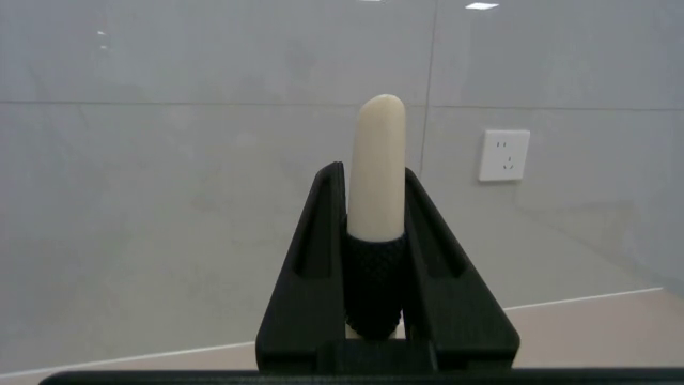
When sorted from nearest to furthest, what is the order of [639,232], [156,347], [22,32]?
[22,32] → [156,347] → [639,232]

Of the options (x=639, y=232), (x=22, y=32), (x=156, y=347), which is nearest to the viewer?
(x=22, y=32)

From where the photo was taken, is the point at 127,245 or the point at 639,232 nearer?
the point at 127,245

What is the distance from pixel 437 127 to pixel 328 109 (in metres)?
0.174

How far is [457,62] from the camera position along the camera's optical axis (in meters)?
0.501

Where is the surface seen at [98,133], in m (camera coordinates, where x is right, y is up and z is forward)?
(-0.300, 0.082, 0.427)

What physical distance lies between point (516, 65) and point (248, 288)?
543 mm

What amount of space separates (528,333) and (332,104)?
21.25 inches

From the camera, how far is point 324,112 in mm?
481

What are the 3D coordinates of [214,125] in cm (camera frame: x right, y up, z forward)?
(-16.5, 9.7, 45.5)

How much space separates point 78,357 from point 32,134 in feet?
1.090

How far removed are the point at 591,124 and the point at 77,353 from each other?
91.9 cm

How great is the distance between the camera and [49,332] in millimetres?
491

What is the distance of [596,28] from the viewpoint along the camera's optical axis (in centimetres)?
52.3

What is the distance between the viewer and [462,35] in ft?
1.594

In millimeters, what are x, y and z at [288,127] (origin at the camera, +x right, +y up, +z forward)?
(-71, 98, 477)

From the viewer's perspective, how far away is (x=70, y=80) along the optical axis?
403 millimetres

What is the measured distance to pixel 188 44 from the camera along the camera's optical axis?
0.417 meters

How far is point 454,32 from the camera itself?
1.580 ft

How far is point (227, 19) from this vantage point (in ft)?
1.368

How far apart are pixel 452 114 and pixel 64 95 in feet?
1.692

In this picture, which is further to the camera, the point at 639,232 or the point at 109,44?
the point at 639,232

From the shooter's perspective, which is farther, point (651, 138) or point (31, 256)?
point (651, 138)
